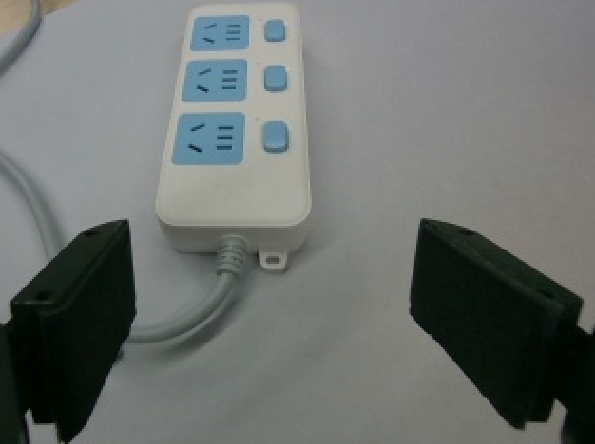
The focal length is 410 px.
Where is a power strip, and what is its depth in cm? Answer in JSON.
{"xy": [234, 190], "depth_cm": 19.0}
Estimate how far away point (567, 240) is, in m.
0.20
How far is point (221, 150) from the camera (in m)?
0.20
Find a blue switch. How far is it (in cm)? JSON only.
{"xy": [276, 71], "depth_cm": 22.6}
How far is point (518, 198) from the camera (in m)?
0.21
